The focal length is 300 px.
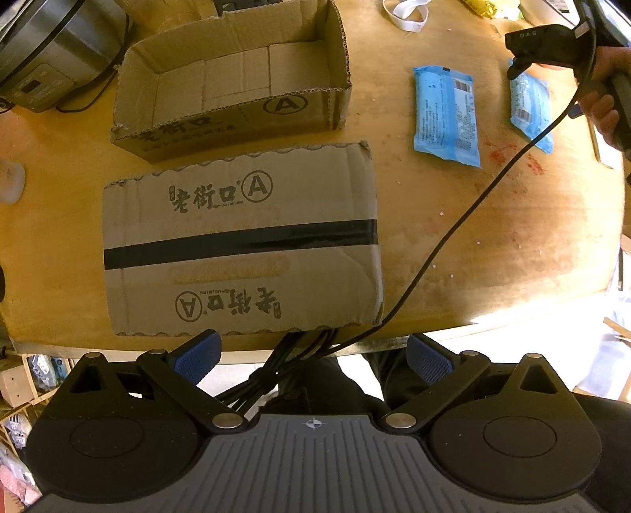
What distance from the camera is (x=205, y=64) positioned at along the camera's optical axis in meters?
0.283

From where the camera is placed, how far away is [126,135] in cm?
23.5

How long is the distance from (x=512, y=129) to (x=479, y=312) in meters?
0.231

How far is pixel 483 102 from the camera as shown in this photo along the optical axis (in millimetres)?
276

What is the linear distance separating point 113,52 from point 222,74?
0.175 meters

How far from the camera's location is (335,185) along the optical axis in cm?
19.9

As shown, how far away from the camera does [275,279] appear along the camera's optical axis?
0.202m

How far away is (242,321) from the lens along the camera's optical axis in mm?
203

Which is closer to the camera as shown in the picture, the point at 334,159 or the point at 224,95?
the point at 334,159

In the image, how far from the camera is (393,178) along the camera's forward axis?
0.931 feet

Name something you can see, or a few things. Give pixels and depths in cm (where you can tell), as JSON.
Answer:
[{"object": "open cardboard box", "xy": [233, 79], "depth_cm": 28.3}, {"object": "flat cardboard lid", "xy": [241, 241], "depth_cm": 20.2}, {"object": "black cable", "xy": [449, 235]}, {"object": "steel appliance", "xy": [47, 51]}]

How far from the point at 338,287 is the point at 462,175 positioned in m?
0.200

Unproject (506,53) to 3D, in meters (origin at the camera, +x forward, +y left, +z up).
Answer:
(0.270, -0.279, 0.306)

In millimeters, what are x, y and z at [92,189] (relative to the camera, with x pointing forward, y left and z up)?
(293, 286, 99)

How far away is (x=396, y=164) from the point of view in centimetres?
28.3

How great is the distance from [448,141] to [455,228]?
0.093 m

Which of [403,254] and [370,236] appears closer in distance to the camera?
[370,236]
